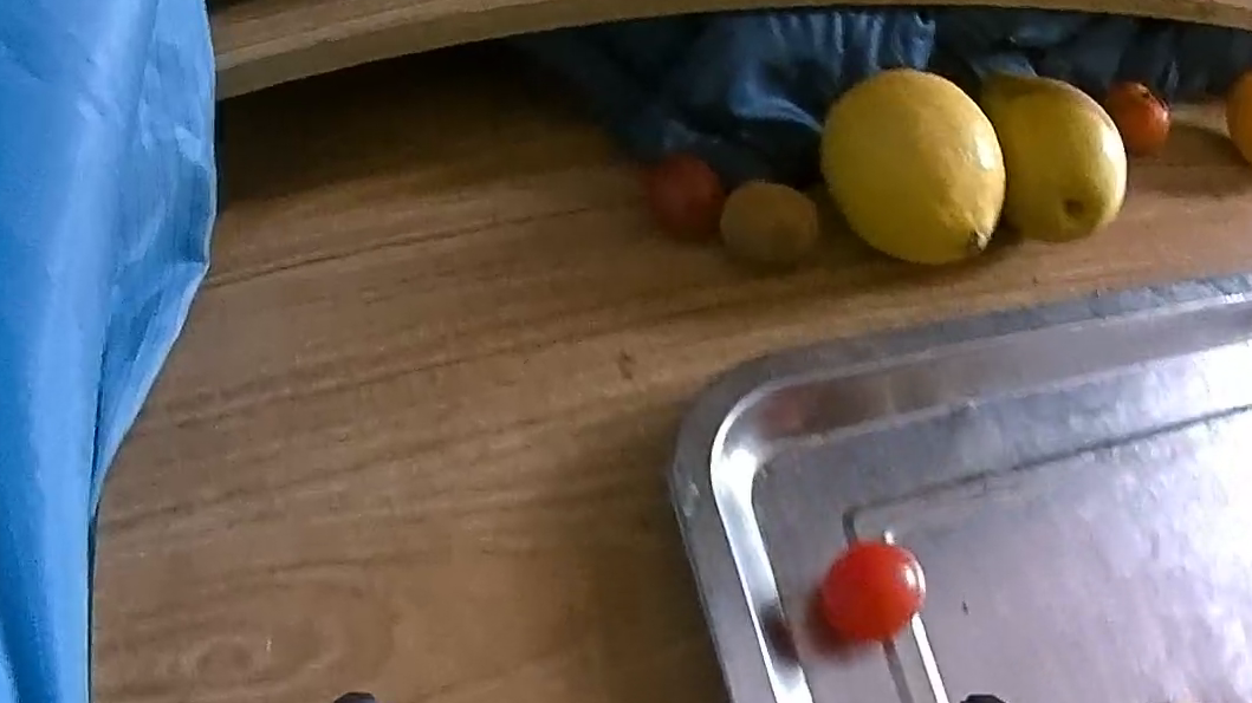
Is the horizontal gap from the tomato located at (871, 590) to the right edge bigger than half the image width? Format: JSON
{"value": "no"}
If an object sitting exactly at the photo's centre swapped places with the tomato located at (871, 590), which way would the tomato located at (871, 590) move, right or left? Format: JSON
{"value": "left"}
